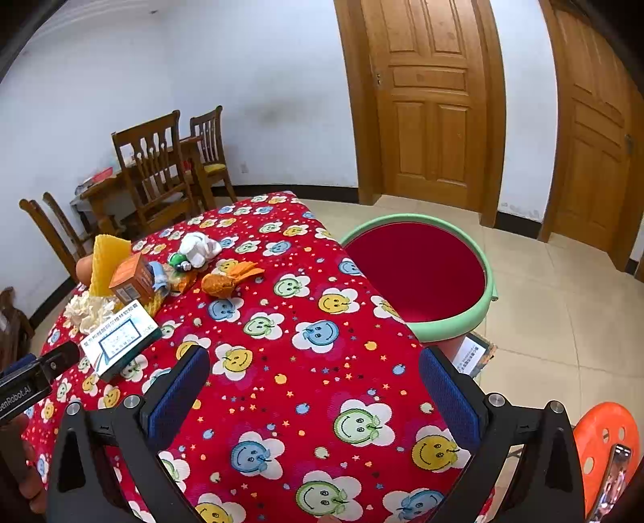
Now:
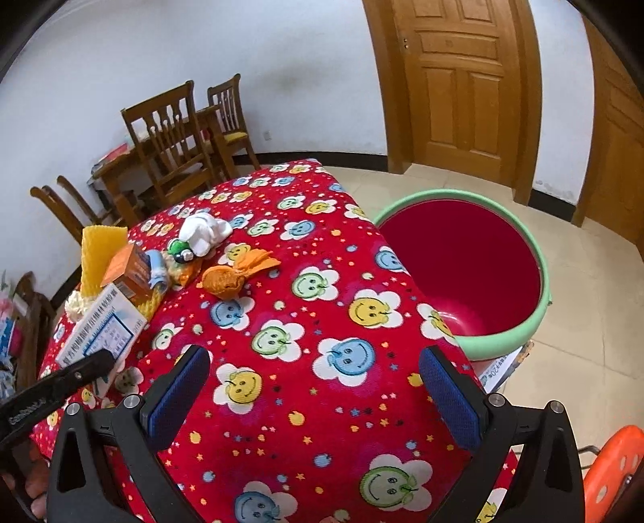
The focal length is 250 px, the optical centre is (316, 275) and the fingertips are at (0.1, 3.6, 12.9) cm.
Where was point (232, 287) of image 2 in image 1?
[228, 286]
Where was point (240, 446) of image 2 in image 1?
[236, 405]
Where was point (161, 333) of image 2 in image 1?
[163, 328]
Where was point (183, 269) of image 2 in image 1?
[182, 278]
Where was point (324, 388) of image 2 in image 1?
[301, 356]
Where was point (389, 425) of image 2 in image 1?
[353, 378]
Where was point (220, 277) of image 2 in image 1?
[218, 279]
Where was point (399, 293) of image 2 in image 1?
[357, 289]
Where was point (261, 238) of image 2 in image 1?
[247, 255]
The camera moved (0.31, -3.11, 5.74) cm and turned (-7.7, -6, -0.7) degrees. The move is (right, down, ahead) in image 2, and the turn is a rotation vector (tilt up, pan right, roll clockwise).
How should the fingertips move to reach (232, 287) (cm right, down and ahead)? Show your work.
Same point in image 1: (228, 286)
Lens distortion: small
With the camera's turn undone = (228, 286) rotated by (7.7, 6, 0.7) degrees = (256, 252)
Disparity in y = 252 − 287 = -35 px
Pixels from centre = 252 − 275 = -23 px
Depth = (focal length × move down − pixels from centre × move ahead) / disparity = (250 × (-3.11) − (-23) × 5.74) / (-35) = (-777.5 − (-132.02)) / (-35) = -645.48 / (-35) = 18.4 cm
Right of the camera ≈ -6.5 cm
Down from the camera ≈ 1.0 cm
From the fingertips = (right, down, depth) − fingertips = (-6.5, 1.0, 18.4) − (0.1, 3.6, 12.9) = (-6.6, -2.6, 5.5) cm
Is that point where the fingertips would close? no
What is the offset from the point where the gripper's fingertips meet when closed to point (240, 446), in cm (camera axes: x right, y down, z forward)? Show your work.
Same point in image 1: (236, 405)
Lens distortion: too large to triangulate
Estimated depth ≈ 12.1 cm
Right of the camera ≈ -4.6 cm
Down from the camera ≈ 10.5 cm
From the fingertips = (right, down, depth) − fingertips = (-4.6, 10.5, 12.1) − (0.1, 3.6, 12.9) = (-4.7, 6.9, -0.8) cm
Is that point where the fingertips would close? no
